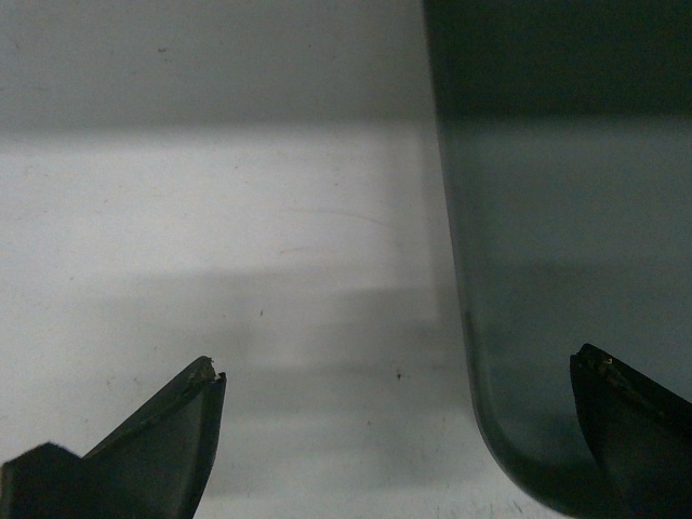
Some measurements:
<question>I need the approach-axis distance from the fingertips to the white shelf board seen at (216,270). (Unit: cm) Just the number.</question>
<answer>5</answer>
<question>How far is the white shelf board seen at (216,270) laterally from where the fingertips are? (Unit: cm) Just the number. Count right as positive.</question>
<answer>-5</answer>
